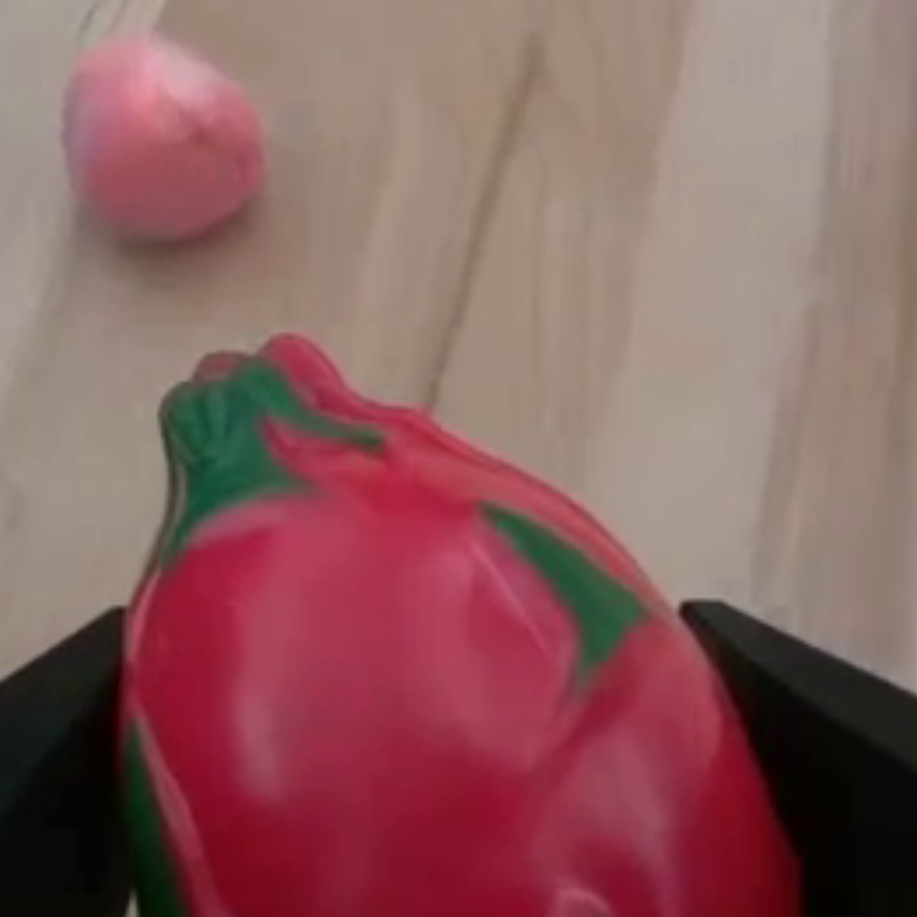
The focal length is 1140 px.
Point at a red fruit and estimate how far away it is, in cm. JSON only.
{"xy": [467, 876], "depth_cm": 6.7}
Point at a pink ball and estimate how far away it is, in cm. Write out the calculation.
Position in the image: (155, 124)
Opposite edges: (80, 63), (233, 216)
Size in pixels = √((233 − 80)² + (216 − 63)²) = 216 px
Physical size ≈ 3.3 cm
Distance from the camera = focal length × physical size ÷ size in pixels = 1140 × 3.3 ÷ 216 = 17.4 cm
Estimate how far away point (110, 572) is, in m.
0.170
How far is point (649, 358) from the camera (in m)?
0.172
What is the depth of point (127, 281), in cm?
18.9
